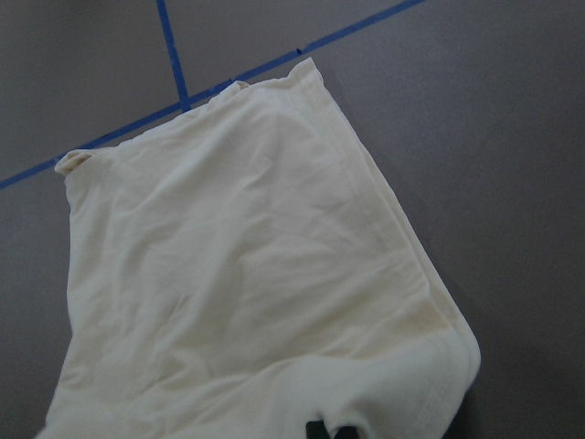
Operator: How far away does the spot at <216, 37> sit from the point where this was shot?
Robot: The depth is 45.8cm.
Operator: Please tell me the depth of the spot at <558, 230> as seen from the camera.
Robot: The spot at <558, 230> sits about 29.8cm away.
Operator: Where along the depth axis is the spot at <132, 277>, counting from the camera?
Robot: 36.7cm from the camera.
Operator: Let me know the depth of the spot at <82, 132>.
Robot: The camera is 45.9cm from the spot at <82, 132>.
